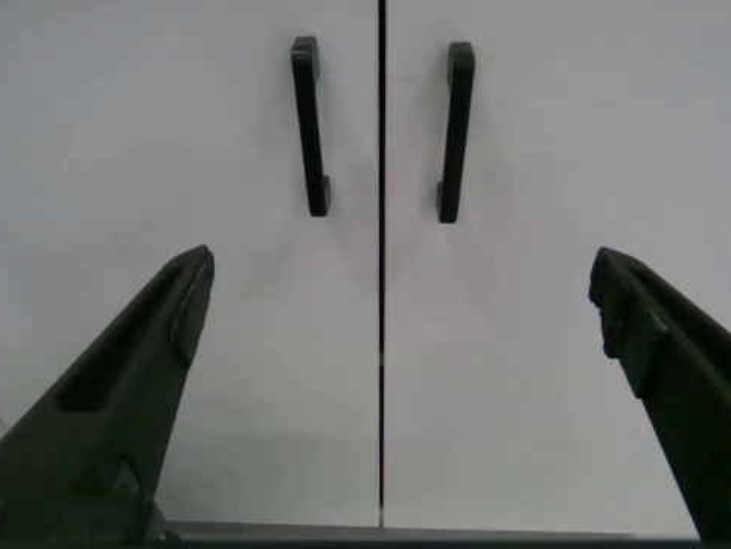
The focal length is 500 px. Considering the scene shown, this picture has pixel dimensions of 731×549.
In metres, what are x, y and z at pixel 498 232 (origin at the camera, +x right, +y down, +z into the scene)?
(0.091, -0.029, 0.340)

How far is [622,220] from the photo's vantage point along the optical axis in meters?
0.330

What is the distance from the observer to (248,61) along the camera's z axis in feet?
0.883

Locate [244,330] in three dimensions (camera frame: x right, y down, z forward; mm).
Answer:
(-100, 46, 409)

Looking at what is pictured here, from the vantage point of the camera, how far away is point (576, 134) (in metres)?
0.292

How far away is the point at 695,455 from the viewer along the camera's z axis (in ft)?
0.279

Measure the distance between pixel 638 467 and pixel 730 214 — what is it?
0.327 m

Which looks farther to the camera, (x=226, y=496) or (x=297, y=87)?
(x=226, y=496)

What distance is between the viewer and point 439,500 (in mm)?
594

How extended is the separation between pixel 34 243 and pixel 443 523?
0.558 metres

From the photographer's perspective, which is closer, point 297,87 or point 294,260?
point 297,87

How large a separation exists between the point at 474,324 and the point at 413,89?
19.9 cm

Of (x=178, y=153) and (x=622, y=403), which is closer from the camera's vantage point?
(x=178, y=153)

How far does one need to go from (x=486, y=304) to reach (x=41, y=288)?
0.349 m

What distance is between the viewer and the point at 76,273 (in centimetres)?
37.6

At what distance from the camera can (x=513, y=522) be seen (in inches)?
24.55

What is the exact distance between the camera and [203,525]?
0.657 meters

